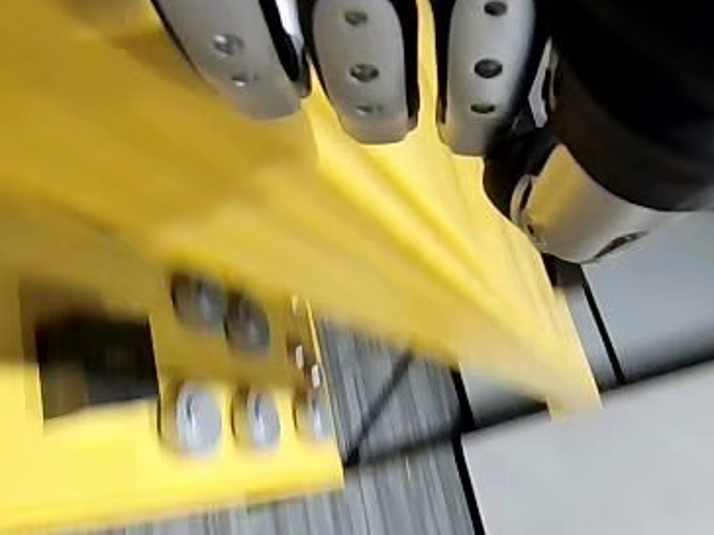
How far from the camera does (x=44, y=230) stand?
19.7cm

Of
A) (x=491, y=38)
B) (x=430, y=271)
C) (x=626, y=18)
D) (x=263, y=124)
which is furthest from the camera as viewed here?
(x=430, y=271)

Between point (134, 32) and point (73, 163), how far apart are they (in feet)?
0.12

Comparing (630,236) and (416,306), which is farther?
(416,306)

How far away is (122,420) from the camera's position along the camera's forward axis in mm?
203

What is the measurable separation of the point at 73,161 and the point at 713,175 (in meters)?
0.11

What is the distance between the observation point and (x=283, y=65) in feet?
0.30

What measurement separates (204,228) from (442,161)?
82 millimetres

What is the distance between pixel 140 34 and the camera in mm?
95

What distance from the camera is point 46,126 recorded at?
11.3 centimetres

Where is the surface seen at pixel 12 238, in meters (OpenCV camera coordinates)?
(-0.096, -0.009, 0.189)

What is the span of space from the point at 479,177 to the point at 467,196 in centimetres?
2.2

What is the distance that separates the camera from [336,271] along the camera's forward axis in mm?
162

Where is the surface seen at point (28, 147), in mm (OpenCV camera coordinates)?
(-57, -22, 116)

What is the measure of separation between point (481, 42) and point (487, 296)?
14.7cm

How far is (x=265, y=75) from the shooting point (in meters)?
0.09

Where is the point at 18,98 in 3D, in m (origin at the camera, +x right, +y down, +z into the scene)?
(-0.054, -0.028, 0.107)

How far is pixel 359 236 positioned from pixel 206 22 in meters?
0.07

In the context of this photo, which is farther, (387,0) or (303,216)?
(303,216)

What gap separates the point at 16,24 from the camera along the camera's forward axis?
0.304 ft

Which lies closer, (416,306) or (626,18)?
(626,18)

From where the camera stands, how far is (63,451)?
0.19 metres

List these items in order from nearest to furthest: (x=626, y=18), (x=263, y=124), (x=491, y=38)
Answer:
(x=626, y=18) → (x=491, y=38) → (x=263, y=124)
